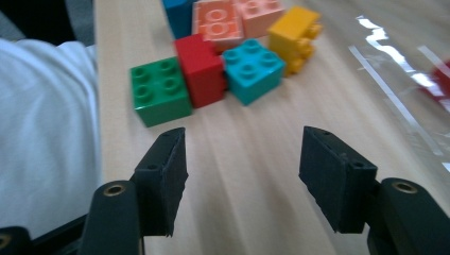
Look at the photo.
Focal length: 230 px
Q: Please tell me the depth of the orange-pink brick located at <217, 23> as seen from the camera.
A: Around 16.2 centimetres.
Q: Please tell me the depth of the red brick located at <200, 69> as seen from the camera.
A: Around 12.7 centimetres.
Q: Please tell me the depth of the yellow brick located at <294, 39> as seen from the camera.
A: Around 13.4 centimetres.
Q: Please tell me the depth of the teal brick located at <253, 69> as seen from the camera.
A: Around 13.7 centimetres.
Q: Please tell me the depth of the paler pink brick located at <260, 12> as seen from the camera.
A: Around 17.0 centimetres.
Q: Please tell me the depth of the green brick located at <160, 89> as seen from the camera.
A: Around 13.7 centimetres.
